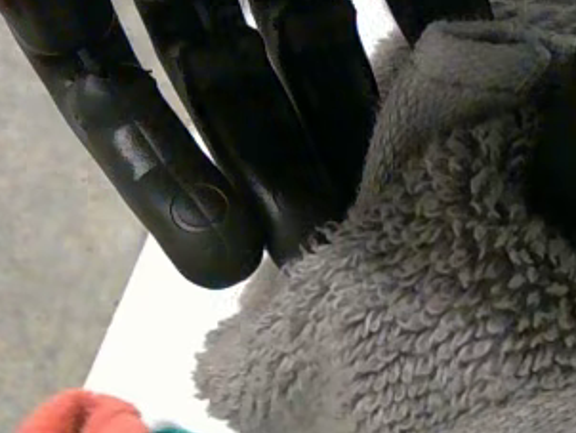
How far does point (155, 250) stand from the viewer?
51.1 centimetres

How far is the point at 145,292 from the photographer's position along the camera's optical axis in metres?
0.482

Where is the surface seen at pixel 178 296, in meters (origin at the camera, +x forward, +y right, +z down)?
(0.415, -0.058, 0.044)

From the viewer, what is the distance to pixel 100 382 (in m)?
0.498

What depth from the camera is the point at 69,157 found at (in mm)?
530

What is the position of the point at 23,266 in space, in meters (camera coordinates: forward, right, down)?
(0.520, -0.172, 0.034)

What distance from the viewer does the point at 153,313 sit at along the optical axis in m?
0.445

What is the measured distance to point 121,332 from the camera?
1.645 feet

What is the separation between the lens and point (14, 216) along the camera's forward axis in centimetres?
51.8

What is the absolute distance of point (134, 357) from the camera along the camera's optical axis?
17.43 inches

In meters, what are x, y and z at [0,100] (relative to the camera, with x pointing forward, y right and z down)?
(0.514, -0.180, -0.073)

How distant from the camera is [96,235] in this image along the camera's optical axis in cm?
53.8
